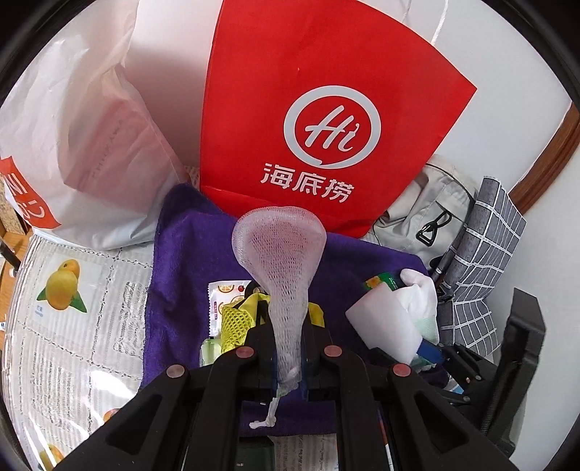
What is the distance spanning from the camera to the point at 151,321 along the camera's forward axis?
0.150 m

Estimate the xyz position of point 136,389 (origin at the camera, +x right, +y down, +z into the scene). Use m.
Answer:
(-0.142, 0.130, 0.144)

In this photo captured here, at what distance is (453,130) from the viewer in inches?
10.25

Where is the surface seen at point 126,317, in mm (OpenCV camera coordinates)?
(-162, 67, 176)

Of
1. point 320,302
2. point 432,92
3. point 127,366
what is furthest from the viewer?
point 320,302

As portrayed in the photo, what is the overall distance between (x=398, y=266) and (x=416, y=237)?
0.053 metres

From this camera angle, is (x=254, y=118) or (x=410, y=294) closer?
(x=254, y=118)

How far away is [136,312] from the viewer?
0.184m

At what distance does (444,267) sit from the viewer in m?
0.279

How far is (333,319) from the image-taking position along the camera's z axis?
24.5 cm

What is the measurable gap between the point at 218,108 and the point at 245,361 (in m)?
0.181

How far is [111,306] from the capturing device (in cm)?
17.4

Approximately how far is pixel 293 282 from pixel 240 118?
139 millimetres

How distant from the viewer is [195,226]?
216 millimetres

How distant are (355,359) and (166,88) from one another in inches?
13.08

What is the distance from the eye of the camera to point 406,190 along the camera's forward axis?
0.906ft

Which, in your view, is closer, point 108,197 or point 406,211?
point 108,197
